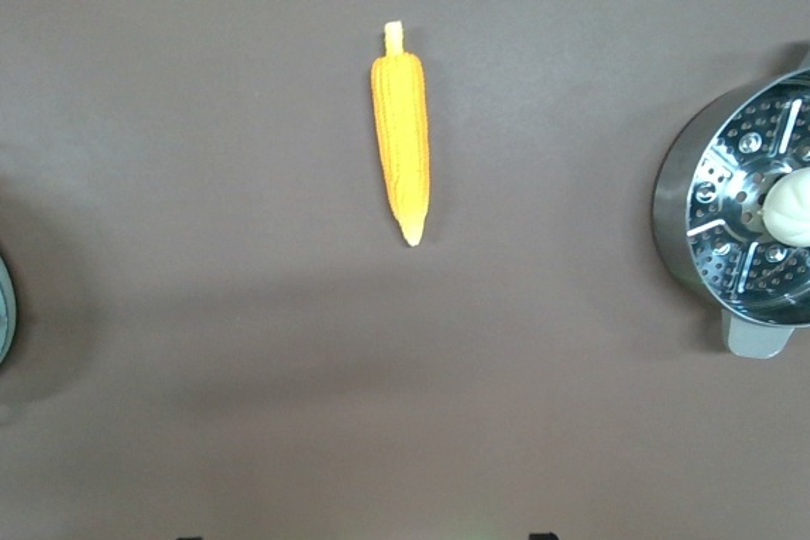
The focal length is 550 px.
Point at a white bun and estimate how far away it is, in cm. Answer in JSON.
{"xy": [805, 206], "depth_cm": 52.3}
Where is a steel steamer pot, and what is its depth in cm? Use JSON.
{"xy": [686, 211], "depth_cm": 50.0}
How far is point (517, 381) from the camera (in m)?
0.640
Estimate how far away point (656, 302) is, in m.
0.608
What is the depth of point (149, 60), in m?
0.546
